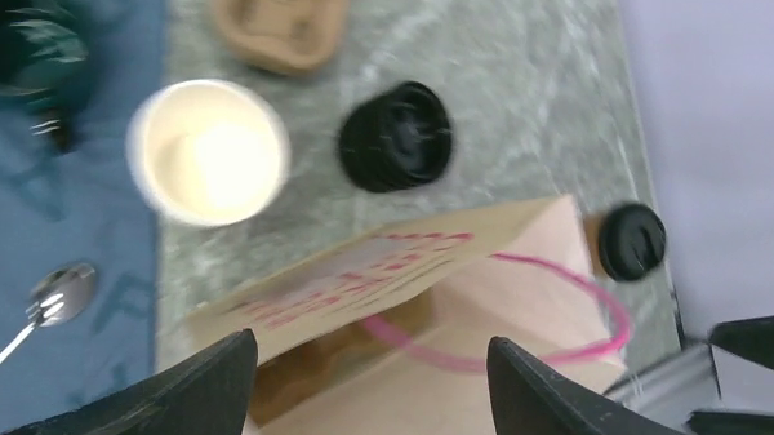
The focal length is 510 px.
Operator: Were the takeout coffee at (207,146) moved across to the gripper's other side, would it appear right of the gripper in the image?
Robot: yes
Operator: A crop window starts centred on the image; to bring it closer to the takeout coffee, should it slide right or left?
Robot: left
